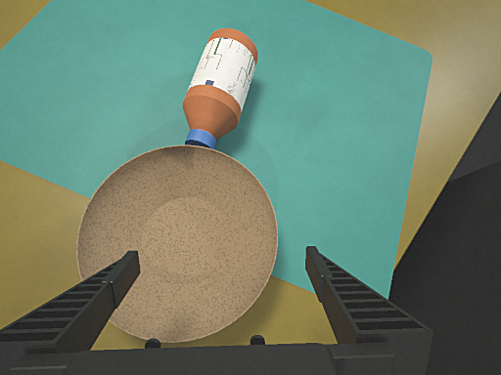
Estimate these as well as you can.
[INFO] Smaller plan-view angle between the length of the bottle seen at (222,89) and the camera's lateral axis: 76 deg
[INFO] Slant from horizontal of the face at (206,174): 42 deg
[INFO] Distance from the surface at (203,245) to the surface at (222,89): 6.3 inches
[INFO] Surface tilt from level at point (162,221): 0 deg
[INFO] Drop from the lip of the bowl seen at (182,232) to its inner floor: 1.6 inches
